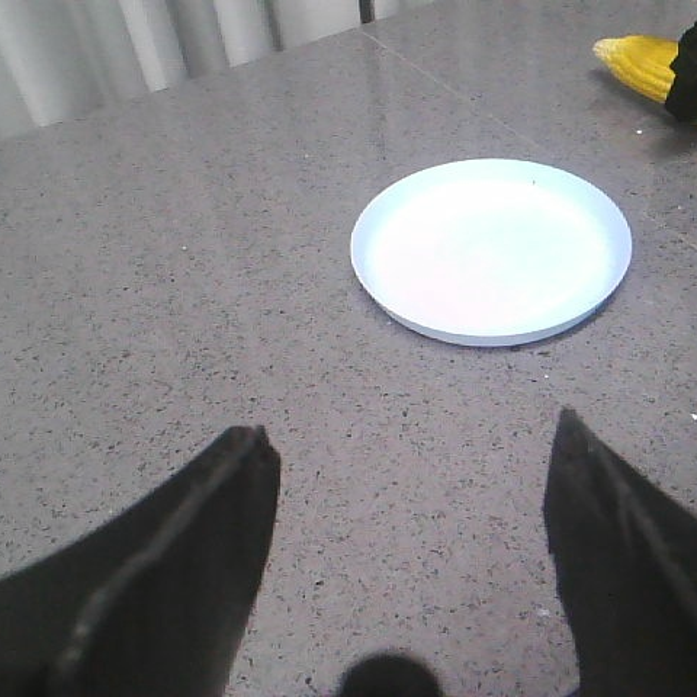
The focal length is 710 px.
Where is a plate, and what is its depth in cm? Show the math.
Location: (484, 253)
Endpoints: (352, 253), (630, 253)
Apparent size = 630 − 352 = 278 px
True size ≈ 17.9 cm
Distance = focal length × true size ÷ apparent size = 710 × 17.9 ÷ 278 = 45.7 cm
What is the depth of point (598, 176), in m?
0.54
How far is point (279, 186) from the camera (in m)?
0.56
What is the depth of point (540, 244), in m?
0.48
